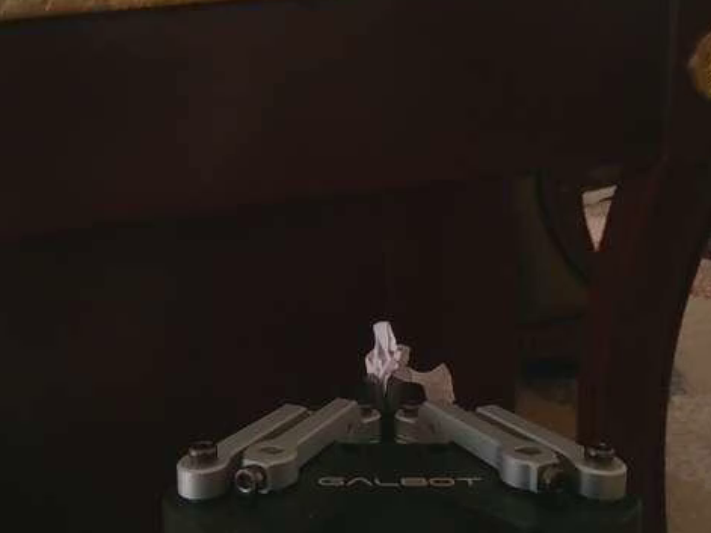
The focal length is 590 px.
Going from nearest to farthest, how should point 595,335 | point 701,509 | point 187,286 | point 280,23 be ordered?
point 280,23
point 595,335
point 187,286
point 701,509

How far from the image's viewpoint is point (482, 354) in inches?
33.40

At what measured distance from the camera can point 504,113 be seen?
13.30 inches

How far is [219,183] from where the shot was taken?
1.070ft

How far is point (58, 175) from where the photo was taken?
1.023 ft

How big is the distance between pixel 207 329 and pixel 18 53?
1.602ft

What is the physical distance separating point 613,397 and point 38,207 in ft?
1.458

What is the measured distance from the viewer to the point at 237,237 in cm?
72.5

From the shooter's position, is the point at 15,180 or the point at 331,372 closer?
the point at 15,180

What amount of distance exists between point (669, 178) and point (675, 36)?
0.089 m

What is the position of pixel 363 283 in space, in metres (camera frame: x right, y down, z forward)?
(0.010, 0.022, 0.784)

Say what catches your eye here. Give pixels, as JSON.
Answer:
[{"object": "small white paper wad", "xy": [393, 361]}]

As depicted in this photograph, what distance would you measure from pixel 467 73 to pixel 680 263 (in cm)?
23.0

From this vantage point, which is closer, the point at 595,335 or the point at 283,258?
the point at 595,335

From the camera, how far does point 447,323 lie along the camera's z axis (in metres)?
0.825

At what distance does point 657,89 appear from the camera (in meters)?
0.348

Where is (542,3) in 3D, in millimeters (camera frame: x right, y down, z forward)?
(103, -145, 322)

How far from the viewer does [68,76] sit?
0.297 meters
